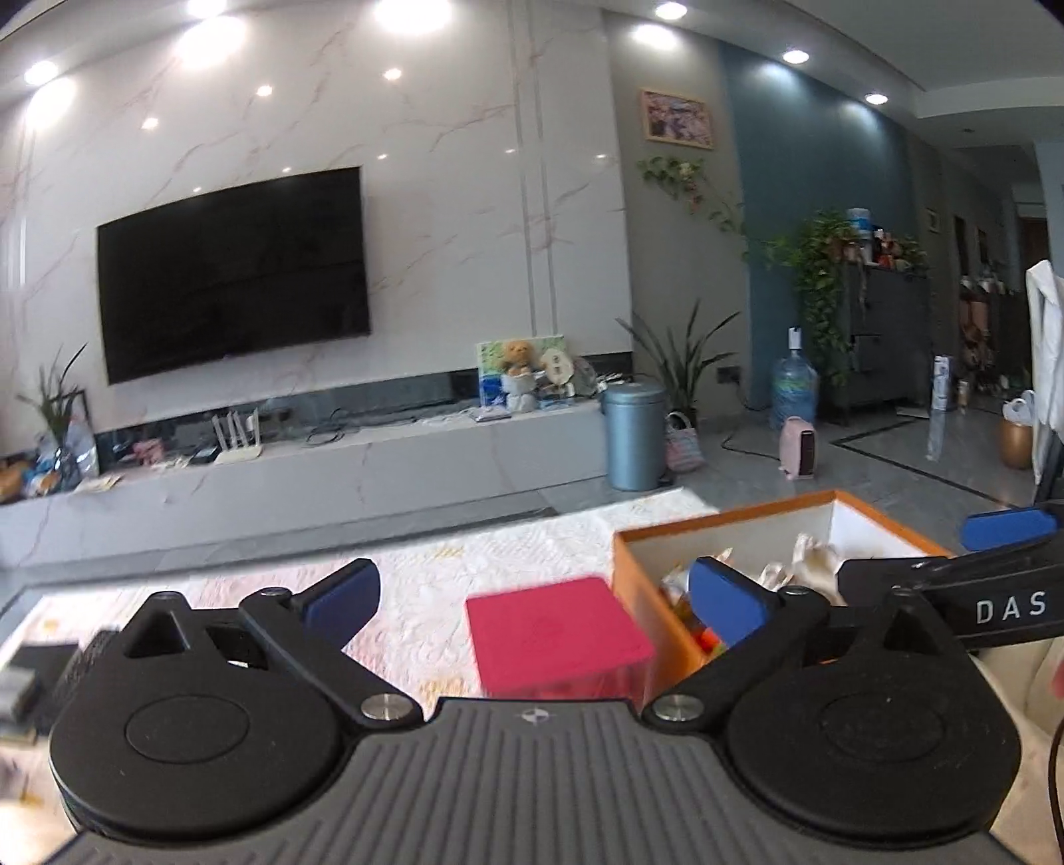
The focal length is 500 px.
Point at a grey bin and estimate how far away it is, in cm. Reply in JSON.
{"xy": [633, 406], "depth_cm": 180.2}
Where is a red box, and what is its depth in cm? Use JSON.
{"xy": [559, 641], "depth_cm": 30.4}
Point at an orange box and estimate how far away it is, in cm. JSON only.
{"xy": [763, 533], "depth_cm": 48.7}
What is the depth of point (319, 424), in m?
1.909
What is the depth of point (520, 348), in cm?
203.6
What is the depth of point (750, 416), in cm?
253.6
